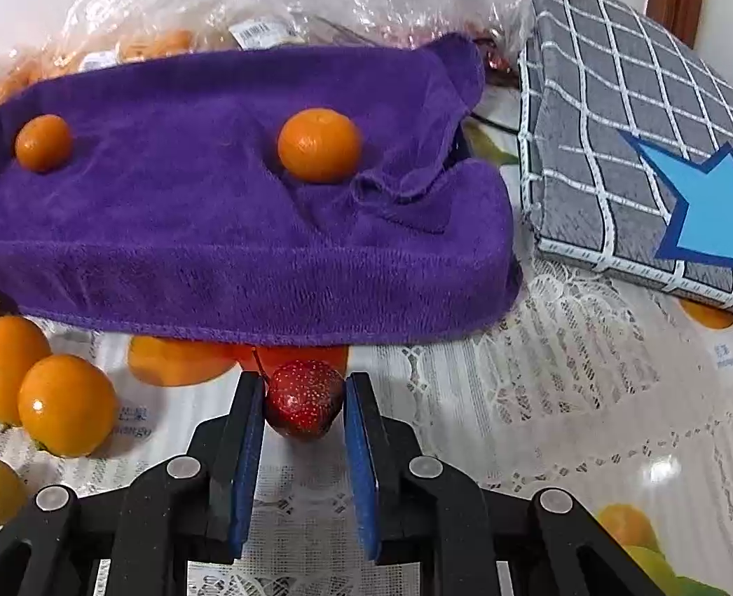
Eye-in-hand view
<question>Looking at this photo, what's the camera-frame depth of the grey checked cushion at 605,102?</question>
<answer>23.4 cm from the camera.</answer>
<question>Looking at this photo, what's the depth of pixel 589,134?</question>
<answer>22.2 cm from the camera.</answer>
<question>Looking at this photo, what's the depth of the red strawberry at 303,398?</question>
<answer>11.0 cm from the camera.</answer>
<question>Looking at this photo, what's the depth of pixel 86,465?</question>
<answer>11.4 cm from the camera.</answer>
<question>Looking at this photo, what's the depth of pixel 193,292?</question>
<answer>13.4 cm from the camera.</answer>
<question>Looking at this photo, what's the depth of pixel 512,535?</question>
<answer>6.8 cm from the camera.</answer>
